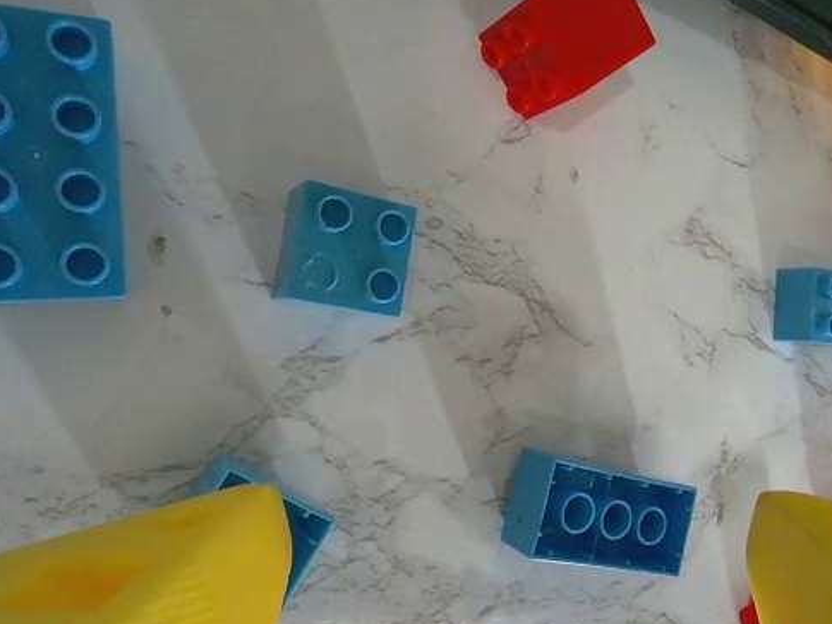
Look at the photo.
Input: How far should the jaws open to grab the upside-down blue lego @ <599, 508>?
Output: 3.0cm
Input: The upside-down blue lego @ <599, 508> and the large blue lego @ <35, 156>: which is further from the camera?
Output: the upside-down blue lego
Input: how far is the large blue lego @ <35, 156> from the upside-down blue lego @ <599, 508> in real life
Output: 18.0cm
